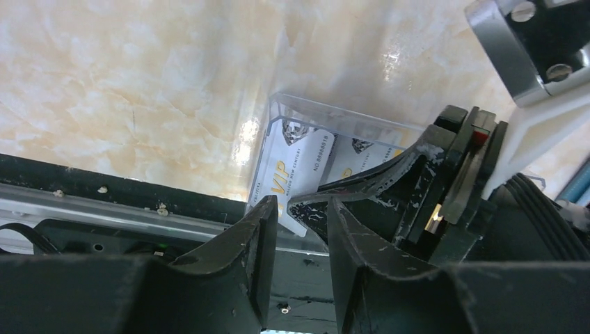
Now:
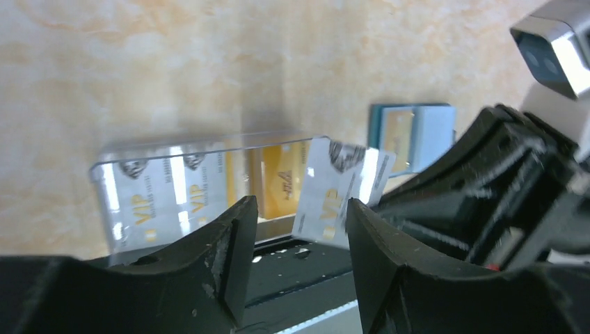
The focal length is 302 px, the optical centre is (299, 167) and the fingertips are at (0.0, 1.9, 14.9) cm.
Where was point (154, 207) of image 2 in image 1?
[290, 185]
